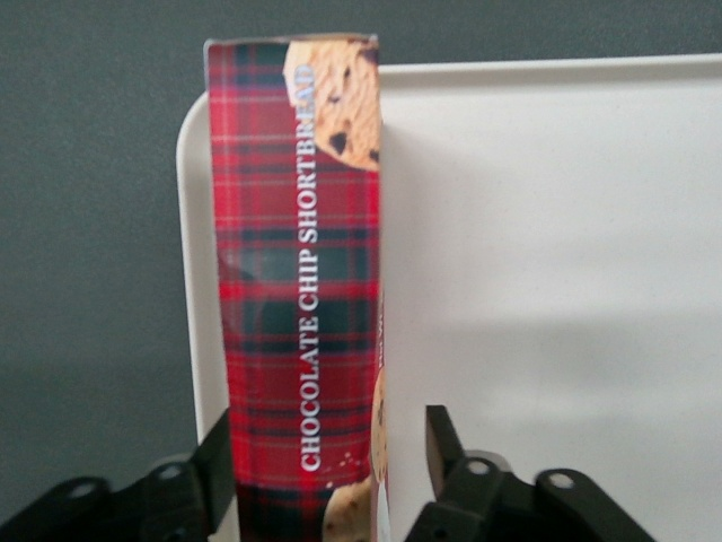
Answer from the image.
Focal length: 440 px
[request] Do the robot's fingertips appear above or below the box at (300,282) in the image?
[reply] The robot's fingertips appear below the box at (300,282) in the image.
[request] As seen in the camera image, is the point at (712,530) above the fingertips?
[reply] No.
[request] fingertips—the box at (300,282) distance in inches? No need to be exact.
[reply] Estimated at 3 inches.
